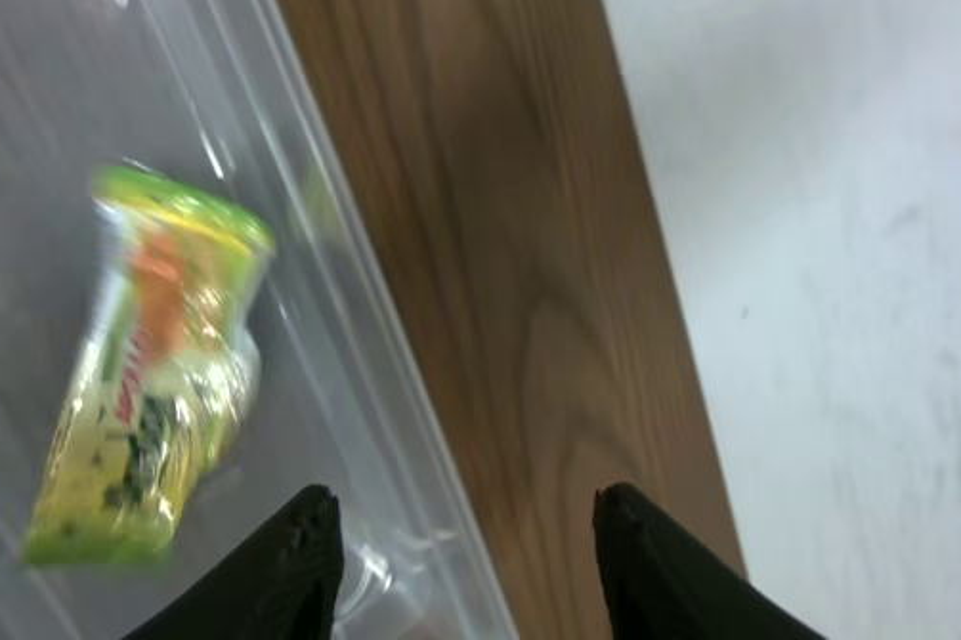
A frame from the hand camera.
[request] Along the line the hand is pointing, how far ahead of the fingertips does the wrapper lie?
[reply] Looks like 10.8 centimeters.
[request] The wrapper right of the gripper?
[reply] no
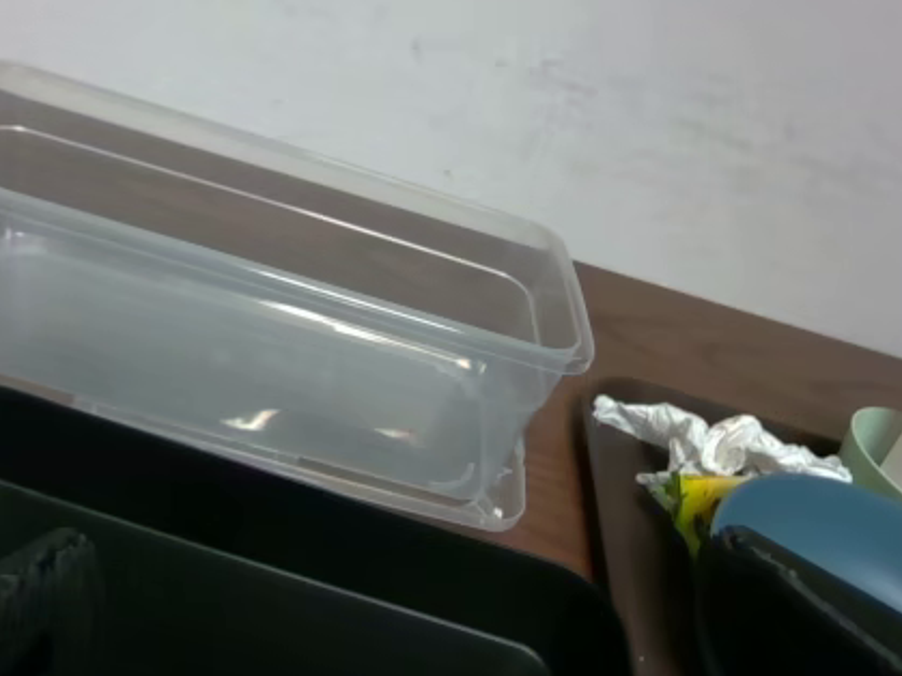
[request] Along the line the hand is pointing, how far ahead of the fingertips does the black tray at 285,595 lie?
[reply] Looks like 12.3 centimeters.
[request] The black tray at 285,595 right of the gripper?
[reply] no
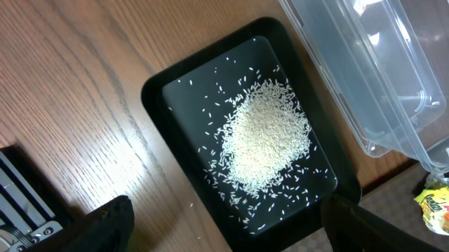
[request] Along the line the hand is pointing, how far ahead of the fingertips does the black tray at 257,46 lie?
[reply] Looks like 24.3 centimeters.
[request] The black tray right of the gripper?
[reply] yes
